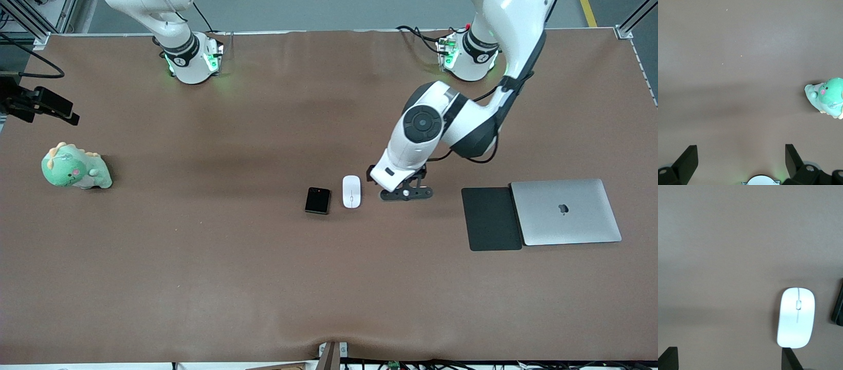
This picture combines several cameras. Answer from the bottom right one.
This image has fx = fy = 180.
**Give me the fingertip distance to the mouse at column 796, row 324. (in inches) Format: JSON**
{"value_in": 6.6}

